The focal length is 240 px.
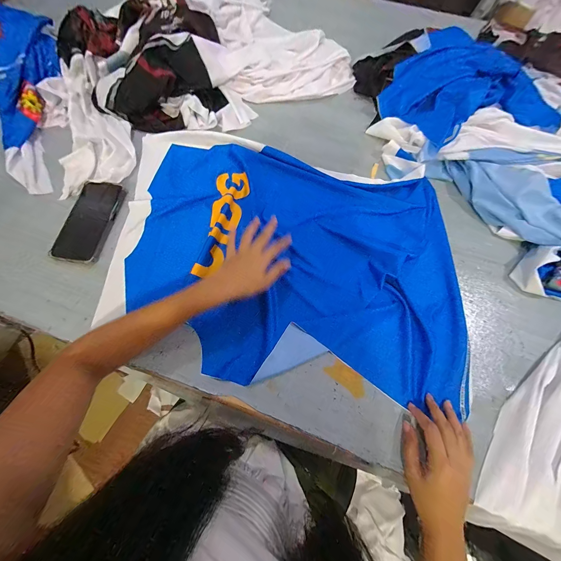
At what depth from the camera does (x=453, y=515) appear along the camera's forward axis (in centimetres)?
29.2

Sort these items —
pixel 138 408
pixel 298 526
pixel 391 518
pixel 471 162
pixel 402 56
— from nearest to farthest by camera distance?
pixel 298 526, pixel 471 162, pixel 402 56, pixel 391 518, pixel 138 408

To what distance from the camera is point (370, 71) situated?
1.950ft

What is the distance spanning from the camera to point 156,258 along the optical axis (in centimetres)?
44.3

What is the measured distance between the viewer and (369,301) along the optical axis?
1.383ft

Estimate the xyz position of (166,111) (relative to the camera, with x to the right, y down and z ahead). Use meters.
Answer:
(-0.261, -0.388, 0.561)

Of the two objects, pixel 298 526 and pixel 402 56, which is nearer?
pixel 298 526

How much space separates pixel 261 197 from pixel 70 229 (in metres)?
0.357

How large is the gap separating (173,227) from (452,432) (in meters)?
0.544

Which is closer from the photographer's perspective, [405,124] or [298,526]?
[298,526]

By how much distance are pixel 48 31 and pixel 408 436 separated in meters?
1.121

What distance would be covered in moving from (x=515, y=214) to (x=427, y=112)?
27.9 centimetres

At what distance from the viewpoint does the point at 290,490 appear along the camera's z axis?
40.5 centimetres

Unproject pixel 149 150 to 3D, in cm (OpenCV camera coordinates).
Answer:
(-28.4, -28.1, 52.9)

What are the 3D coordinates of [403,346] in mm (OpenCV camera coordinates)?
(200, 107, 399)

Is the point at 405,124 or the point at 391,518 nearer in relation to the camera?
the point at 405,124

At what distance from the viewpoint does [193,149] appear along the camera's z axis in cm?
53.6

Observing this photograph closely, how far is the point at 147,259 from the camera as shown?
44.3 cm

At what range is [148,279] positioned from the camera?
1.403 ft

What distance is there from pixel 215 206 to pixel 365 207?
29.8cm

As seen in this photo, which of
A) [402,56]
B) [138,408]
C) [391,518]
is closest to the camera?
[402,56]

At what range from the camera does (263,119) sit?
580 mm

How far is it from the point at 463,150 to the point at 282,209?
392 mm
